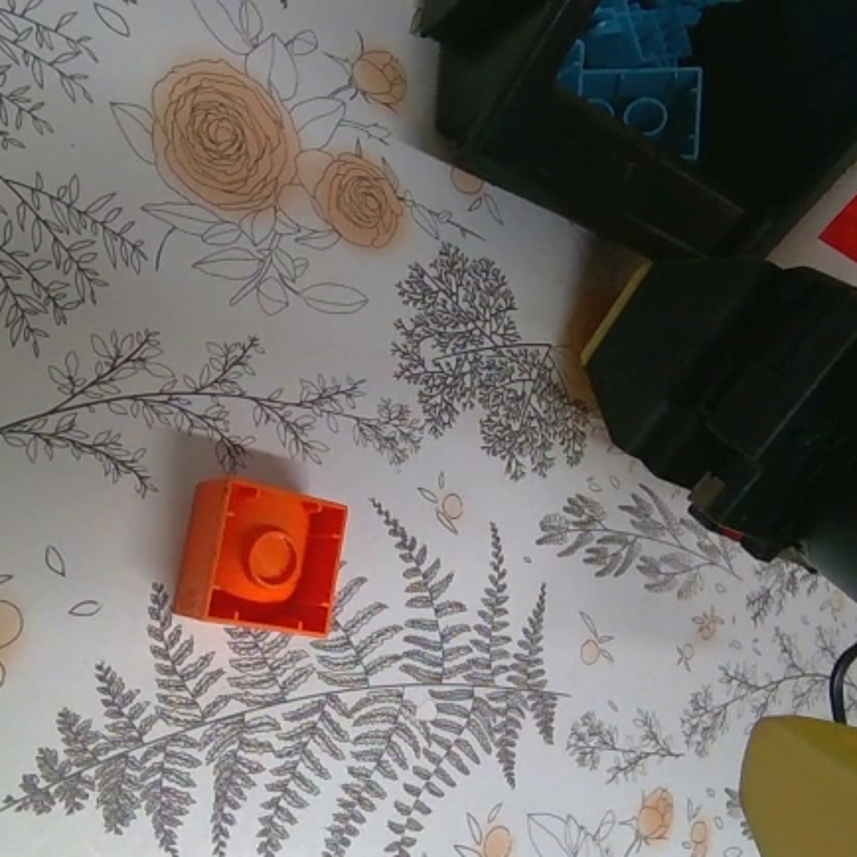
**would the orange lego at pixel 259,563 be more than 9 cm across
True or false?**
False.

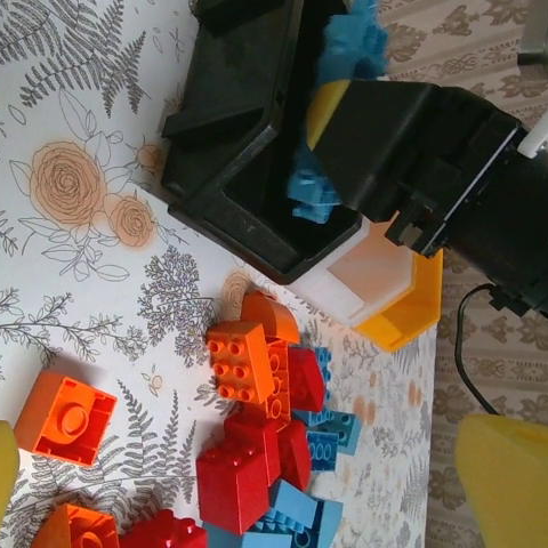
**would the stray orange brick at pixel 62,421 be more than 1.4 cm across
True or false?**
True.

